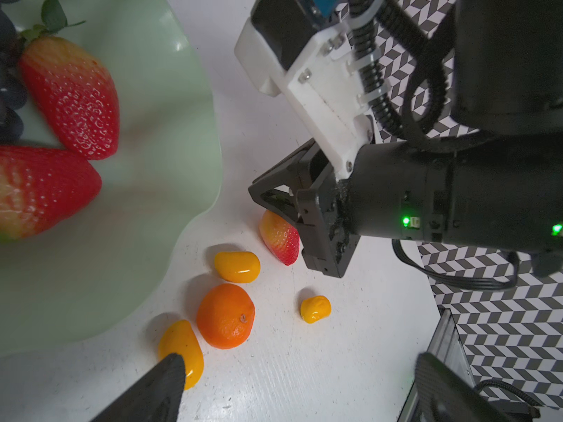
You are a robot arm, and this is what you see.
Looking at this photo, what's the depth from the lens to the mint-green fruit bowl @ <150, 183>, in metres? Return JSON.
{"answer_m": 0.149}

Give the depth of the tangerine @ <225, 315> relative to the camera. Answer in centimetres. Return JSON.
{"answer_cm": 15.6}

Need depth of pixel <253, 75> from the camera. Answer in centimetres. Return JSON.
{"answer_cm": 13.2}

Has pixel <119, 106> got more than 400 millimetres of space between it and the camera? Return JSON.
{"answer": false}

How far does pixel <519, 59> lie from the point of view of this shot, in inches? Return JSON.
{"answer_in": 3.0}

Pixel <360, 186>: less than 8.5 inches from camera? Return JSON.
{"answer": true}

